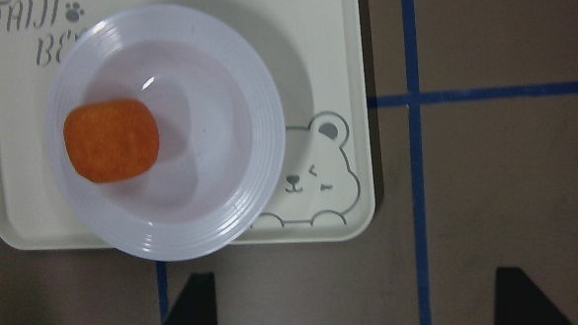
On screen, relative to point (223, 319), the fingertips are higher.
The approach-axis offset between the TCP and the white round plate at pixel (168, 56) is 26.2 centimetres.
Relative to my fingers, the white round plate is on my left.
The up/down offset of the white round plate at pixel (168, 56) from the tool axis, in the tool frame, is 8.2 centimetres up.
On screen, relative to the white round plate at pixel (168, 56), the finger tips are lower.
